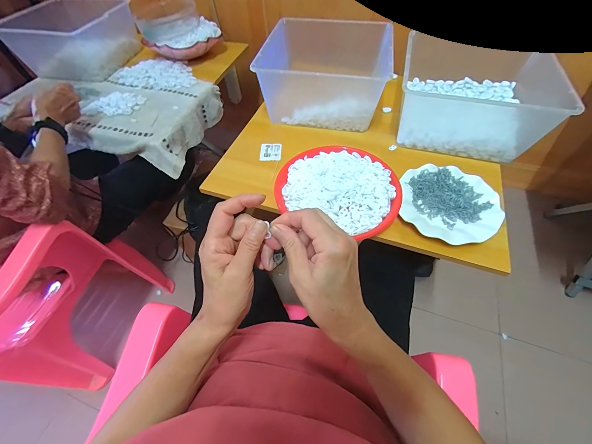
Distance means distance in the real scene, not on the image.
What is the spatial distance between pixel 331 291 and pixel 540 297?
1.056 metres

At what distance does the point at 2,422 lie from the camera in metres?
1.463

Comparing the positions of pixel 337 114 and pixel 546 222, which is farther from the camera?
pixel 546 222

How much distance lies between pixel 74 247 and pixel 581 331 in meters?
1.372

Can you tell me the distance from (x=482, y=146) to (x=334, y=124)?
320 mm

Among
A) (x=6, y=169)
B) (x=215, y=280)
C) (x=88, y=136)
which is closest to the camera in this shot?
(x=215, y=280)

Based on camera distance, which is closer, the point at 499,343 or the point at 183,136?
the point at 183,136

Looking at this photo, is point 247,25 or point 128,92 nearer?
point 128,92

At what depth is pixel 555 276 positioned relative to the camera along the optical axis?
2.952ft

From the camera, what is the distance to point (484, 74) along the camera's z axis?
0.748 m

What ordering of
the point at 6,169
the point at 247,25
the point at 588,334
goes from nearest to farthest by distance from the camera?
the point at 6,169, the point at 588,334, the point at 247,25

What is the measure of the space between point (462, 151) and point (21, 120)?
1.041 m

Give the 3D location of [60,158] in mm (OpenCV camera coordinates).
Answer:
(-477, -129, 529)

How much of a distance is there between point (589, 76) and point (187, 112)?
3.729 feet

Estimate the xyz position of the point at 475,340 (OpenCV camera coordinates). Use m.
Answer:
(0.533, 0.353, 0.775)

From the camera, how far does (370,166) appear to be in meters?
0.516

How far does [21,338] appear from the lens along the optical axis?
0.578 metres

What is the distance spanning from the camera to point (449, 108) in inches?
23.49

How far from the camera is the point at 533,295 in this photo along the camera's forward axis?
904mm

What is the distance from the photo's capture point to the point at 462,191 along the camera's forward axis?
0.501 m

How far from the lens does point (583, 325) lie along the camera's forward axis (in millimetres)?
789

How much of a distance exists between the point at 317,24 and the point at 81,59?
67.0cm

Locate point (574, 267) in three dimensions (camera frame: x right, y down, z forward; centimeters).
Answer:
(88.9, 14.6, 83.4)
